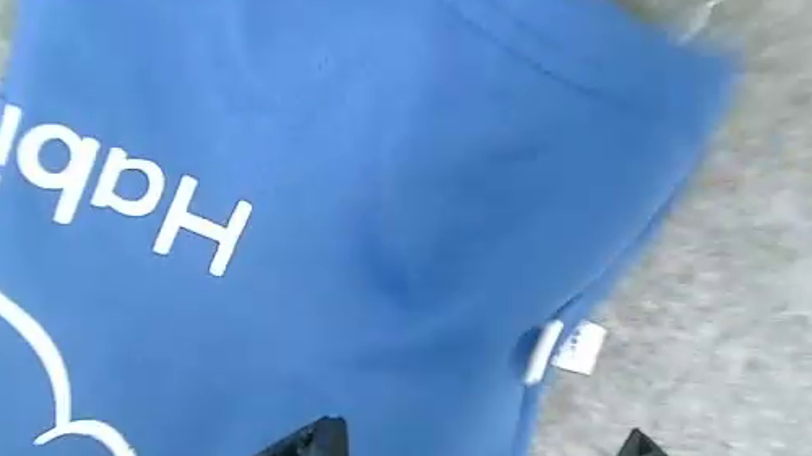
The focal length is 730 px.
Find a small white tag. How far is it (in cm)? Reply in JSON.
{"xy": [578, 356], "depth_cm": 19.7}
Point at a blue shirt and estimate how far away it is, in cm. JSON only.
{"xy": [296, 177], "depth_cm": 17.2}
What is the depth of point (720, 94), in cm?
19.8
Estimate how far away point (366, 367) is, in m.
0.182
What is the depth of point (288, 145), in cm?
17.1
